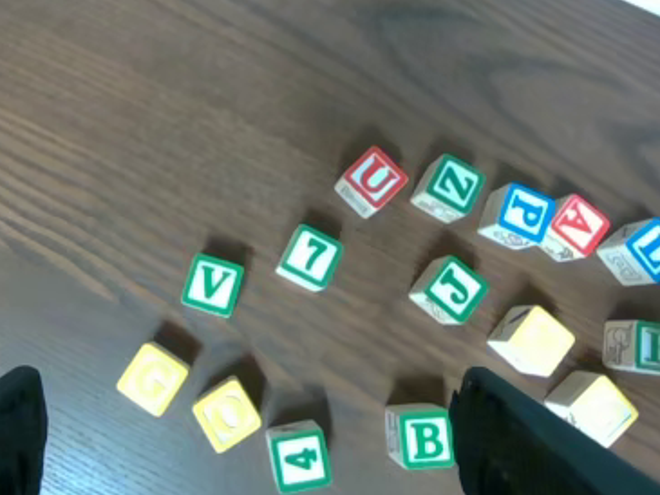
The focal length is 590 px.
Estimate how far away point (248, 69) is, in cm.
40.4
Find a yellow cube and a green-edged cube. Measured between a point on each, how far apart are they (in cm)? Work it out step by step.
Yellow cube: pixel (154, 376), depth ≈ 32.9 cm
Green-edged cube: pixel (299, 450), depth ≈ 32.4 cm
Gap in the image plane ≈ 9.0 cm
Depth gap = 32.9 − 32.4 = 0.5 cm
Distance = √(gap in the image plane² + depth gap²) = √(9.0² + 0.5²) = 9.0 cm
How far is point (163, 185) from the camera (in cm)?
38.4
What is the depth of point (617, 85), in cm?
41.2
